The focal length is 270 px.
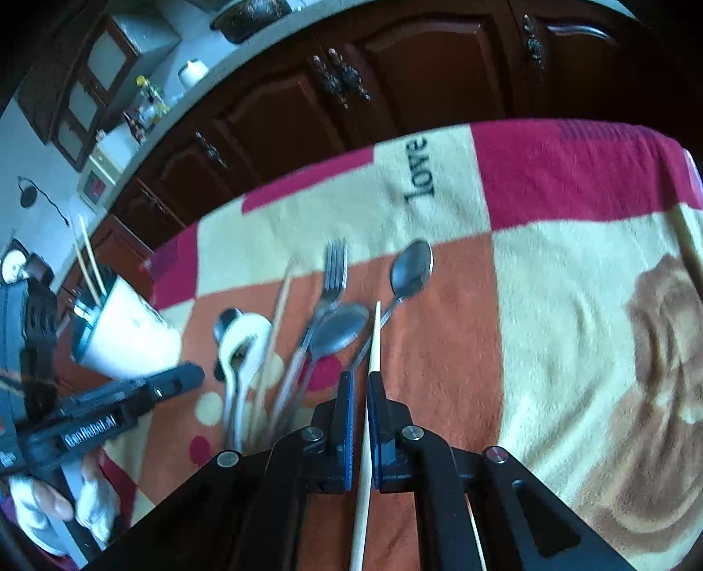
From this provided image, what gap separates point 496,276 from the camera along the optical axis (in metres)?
0.156

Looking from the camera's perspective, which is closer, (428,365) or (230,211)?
(428,365)

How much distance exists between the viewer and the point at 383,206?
0.673ft

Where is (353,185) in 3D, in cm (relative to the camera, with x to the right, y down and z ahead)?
(0.0, -10.8, 21.4)

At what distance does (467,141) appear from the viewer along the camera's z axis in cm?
16.7

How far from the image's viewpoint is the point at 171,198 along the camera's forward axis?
30.10 inches

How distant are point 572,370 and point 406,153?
0.638 feet

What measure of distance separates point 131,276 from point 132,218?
278 mm

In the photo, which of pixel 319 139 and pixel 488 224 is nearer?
pixel 488 224

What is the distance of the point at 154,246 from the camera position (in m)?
1.029

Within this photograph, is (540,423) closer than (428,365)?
Yes

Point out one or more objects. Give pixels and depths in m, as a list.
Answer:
- small steel spoon [411, 268]: 0.185 m
- white cup [128, 338]: 0.209 m
- pale chopstick [374, 338]: 0.170 m
- checked blanket [549, 316]: 0.130 m

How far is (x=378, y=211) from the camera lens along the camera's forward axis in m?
0.208

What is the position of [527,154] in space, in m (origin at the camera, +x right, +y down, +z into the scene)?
(0.131, -0.119, 0.148)

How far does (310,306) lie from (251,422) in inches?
4.00

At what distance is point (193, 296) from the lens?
12.57 inches

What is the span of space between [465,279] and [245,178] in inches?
29.63

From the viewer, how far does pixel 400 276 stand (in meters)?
0.189
